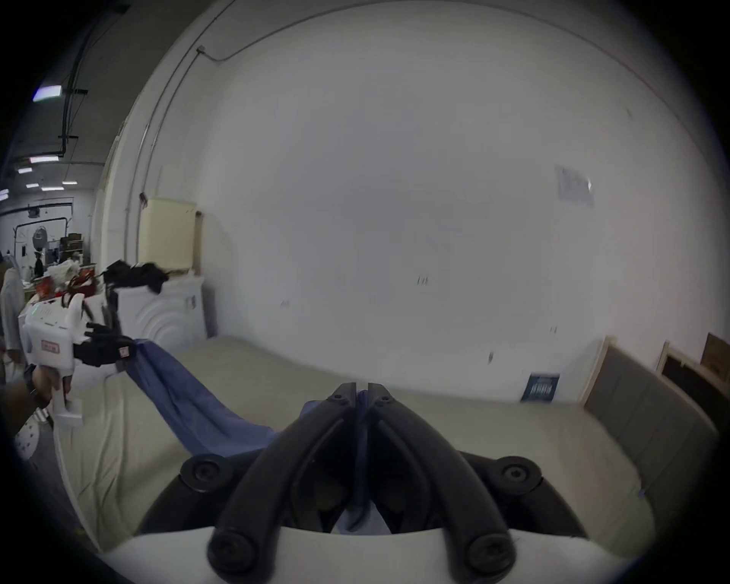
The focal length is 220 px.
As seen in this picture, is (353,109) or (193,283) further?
(193,283)

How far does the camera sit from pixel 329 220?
906 mm

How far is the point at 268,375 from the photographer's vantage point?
2.734 ft

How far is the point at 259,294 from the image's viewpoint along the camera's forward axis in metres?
1.081

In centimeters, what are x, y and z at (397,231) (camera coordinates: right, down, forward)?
(12.8, -24.0, 82.8)

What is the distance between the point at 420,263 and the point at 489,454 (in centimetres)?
71.8

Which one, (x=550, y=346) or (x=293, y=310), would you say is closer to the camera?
(x=550, y=346)

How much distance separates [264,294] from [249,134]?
1.013 meters

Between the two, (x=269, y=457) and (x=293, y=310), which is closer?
(x=269, y=457)

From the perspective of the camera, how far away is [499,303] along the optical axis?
745 millimetres

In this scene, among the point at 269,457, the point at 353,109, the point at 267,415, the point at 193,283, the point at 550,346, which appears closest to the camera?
the point at 269,457

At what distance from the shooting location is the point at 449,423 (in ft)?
2.035

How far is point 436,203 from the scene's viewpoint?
768 mm

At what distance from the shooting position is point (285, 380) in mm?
821

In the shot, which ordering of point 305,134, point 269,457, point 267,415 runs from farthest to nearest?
point 305,134, point 267,415, point 269,457

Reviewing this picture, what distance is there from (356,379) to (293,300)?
1.575 feet

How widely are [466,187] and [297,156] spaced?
2.643ft

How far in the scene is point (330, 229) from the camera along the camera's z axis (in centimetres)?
91.0

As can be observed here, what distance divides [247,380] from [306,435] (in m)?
0.892

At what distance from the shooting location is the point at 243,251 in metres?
1.085

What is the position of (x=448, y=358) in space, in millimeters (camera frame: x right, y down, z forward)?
(345, 274, 829)

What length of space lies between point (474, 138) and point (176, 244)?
1.715 meters

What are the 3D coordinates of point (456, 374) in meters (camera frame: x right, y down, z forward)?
(0.387, 0.348, 0.825)
